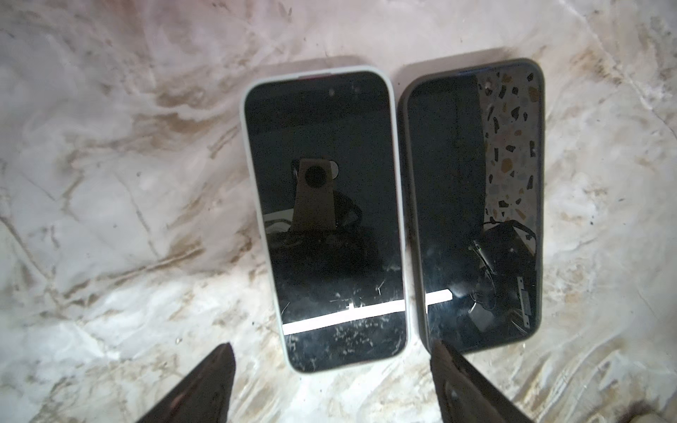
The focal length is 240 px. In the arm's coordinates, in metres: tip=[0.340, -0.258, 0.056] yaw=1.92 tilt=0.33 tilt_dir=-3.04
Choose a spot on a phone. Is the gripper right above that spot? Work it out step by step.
Phone: pixel (318, 119)
Spot straight below the gripper: (325, 309)
Error right in the image: about -0.003 m
Error up in the image: about 0.094 m
Image right, in the arm's axes = (cos(yaw), sin(yaw)) = (cos(1.92), sin(1.92)) = (-0.342, 0.940)
Image up, in the arm's axes = (-sin(yaw), cos(yaw)) = (-0.940, -0.342)
Move = error right * image right + error up * image up = -0.003 * (-0.342, 0.940) + 0.094 * (-0.940, -0.342) = (-0.087, -0.035) m
New position = tip + move = (0.340, -0.258) + (-0.087, -0.035) = (0.253, -0.293) m
Distance to move = sqrt((-0.087)^2 + (-0.035)^2) = 0.094 m
Lined up (within 0.02 m)? 0.094 >= 0.02, so no
